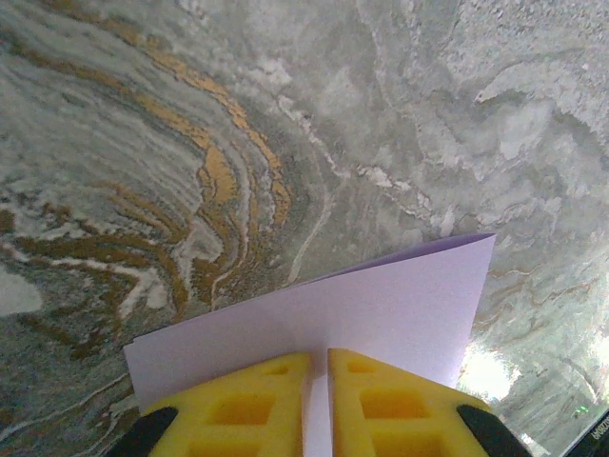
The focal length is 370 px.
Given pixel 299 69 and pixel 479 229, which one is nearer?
pixel 299 69

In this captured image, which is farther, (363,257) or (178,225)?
(363,257)

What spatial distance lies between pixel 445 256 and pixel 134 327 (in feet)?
0.272

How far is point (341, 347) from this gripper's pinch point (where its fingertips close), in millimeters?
9

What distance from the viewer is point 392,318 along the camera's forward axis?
0.343 feet

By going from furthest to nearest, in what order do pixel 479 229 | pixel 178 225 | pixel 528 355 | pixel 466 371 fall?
pixel 528 355
pixel 466 371
pixel 479 229
pixel 178 225

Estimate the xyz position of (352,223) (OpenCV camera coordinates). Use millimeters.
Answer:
(10, -1, 84)

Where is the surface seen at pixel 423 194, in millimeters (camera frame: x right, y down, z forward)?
(29, -9, 94)

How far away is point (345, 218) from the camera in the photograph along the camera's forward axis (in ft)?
0.269

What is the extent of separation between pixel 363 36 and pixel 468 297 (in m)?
0.091

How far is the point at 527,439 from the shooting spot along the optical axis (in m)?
0.230

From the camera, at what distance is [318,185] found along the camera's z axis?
75mm

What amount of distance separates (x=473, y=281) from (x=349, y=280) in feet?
0.181

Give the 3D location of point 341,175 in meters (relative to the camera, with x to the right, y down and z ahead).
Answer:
(0.007, -0.011, 0.077)

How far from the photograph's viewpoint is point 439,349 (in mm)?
126

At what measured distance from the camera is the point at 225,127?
61 millimetres

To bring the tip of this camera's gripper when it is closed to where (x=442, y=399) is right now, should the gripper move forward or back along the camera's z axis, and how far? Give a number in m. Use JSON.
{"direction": "back", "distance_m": 0.028}

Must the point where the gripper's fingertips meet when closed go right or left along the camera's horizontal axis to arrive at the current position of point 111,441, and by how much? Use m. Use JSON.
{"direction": "left", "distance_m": 0.039}

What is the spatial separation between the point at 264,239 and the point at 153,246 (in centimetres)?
2.0

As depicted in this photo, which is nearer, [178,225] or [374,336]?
[178,225]

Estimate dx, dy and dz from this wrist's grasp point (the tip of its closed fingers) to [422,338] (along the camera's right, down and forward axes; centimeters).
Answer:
(3.5, 0.0, 2.5)

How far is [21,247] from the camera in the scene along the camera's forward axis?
51 millimetres

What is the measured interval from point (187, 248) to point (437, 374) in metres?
0.107

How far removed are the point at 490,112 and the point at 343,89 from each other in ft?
0.160

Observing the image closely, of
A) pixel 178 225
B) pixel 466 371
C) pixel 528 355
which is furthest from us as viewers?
pixel 528 355

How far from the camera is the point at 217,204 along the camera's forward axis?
65 millimetres

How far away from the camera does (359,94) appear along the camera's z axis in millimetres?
73
